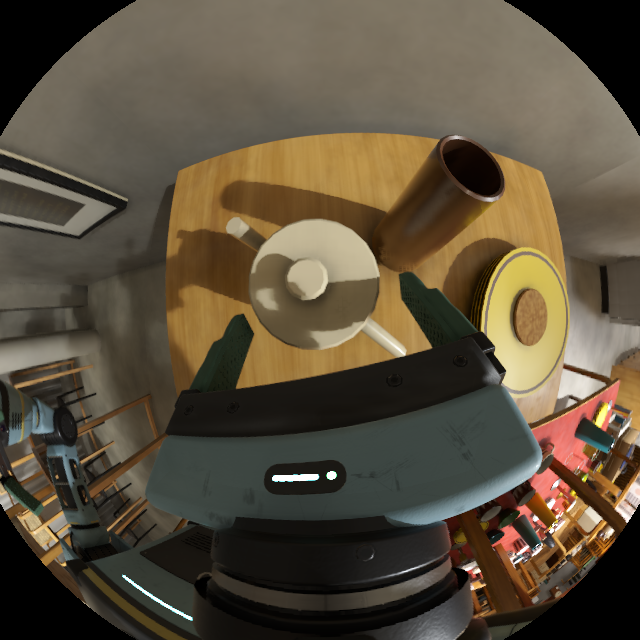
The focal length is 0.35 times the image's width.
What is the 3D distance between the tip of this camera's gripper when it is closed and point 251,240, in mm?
91

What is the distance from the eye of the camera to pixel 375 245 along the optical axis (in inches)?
10.92

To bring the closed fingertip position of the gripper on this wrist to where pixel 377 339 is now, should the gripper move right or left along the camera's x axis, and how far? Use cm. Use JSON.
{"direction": "right", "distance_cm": 4.3}

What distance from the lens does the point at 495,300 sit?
0.792 ft

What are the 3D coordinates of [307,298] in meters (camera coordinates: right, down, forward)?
(-0.007, -0.012, 0.119)

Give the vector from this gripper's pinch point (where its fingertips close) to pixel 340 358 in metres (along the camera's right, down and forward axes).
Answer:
(0.028, 0.064, 0.155)

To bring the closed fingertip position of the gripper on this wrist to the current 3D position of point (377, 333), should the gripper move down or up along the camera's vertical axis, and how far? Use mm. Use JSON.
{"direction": "down", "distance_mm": 20}

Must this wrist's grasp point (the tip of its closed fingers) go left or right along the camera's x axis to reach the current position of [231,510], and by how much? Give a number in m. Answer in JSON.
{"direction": "left", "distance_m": 0.022}

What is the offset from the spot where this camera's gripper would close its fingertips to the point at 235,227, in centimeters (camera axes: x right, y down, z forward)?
(-6.9, -6.5, 0.8)

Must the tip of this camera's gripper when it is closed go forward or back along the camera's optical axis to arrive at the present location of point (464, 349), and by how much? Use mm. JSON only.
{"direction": "back", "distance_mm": 95}

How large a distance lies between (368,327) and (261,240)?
125 millimetres

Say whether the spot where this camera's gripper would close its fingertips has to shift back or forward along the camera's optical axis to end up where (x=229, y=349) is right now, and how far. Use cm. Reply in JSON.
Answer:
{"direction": "back", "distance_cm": 2.9}

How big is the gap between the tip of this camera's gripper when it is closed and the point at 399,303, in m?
0.18

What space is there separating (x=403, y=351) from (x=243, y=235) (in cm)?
16.3

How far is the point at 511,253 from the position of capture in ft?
0.75

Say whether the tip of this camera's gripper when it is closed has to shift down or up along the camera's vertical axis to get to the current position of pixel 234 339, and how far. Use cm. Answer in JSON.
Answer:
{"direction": "down", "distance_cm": 2.2}

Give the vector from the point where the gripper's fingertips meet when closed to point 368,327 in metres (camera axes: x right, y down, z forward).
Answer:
(0.035, 0.016, 0.009)

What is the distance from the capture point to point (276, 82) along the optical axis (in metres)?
0.20

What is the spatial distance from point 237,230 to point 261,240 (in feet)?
0.12

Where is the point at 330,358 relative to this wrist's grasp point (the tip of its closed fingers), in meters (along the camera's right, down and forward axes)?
(0.014, 0.064, 0.157)
